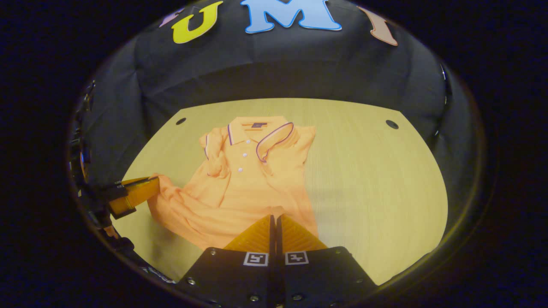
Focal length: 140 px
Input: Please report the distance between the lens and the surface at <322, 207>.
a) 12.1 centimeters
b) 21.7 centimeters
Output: b) 21.7 centimeters
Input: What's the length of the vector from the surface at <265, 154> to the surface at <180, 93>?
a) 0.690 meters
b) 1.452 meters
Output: a) 0.690 meters
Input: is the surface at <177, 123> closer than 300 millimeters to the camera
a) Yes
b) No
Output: b) No
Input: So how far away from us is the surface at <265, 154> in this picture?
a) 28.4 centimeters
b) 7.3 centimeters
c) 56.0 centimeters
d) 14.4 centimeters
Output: a) 28.4 centimeters
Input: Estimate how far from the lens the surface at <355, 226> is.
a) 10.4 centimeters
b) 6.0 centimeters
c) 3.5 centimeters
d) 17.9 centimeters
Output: d) 17.9 centimeters
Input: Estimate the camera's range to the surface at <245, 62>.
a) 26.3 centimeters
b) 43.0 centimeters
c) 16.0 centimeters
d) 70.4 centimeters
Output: b) 43.0 centimeters
